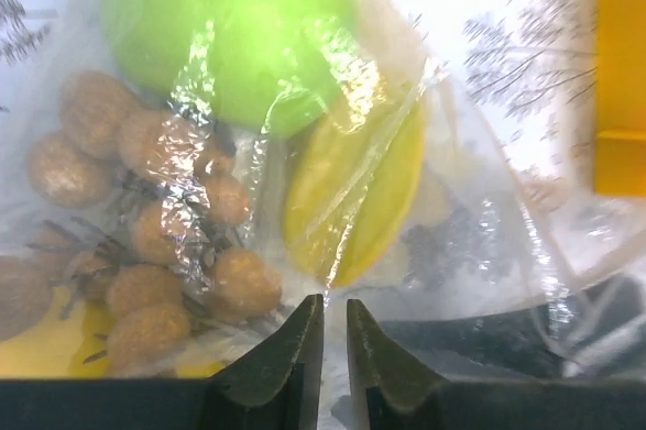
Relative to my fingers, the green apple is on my left.
